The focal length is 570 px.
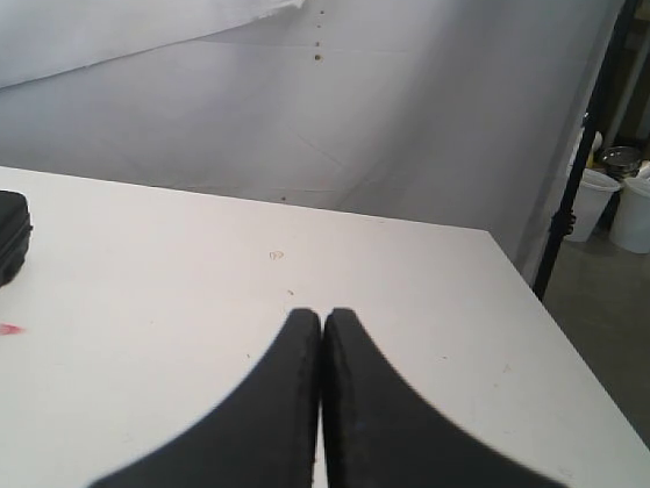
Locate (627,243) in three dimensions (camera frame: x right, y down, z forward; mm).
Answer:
(1435, -5, 2778)

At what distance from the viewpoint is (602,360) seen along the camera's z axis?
186.0 cm

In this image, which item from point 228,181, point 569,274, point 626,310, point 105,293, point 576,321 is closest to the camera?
point 105,293

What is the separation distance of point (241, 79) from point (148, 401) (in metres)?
0.649

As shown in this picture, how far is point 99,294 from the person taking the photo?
18.91 inches

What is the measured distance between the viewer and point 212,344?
0.451 m

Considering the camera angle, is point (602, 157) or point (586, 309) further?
point (602, 157)

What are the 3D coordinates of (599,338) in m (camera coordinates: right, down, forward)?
(0.920, 0.316, 1.973)

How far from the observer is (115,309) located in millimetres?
467

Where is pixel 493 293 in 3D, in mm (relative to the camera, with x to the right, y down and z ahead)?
(178, 52, 613)

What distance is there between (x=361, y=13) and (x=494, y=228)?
471 millimetres

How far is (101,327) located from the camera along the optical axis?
44.5 centimetres

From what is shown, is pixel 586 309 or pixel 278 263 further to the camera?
pixel 586 309

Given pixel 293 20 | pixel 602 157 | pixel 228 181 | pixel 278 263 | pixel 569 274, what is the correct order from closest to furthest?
1. pixel 278 263
2. pixel 293 20
3. pixel 228 181
4. pixel 569 274
5. pixel 602 157

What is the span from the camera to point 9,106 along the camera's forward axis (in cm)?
90.0

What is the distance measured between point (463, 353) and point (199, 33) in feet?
2.116

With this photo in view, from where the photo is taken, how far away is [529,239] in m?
1.114

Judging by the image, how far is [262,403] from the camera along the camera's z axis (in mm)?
79

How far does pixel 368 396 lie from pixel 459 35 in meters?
0.940

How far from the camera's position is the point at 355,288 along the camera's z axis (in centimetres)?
56.8

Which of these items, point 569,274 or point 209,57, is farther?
point 569,274

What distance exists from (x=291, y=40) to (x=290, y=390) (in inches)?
34.99

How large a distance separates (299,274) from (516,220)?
651mm
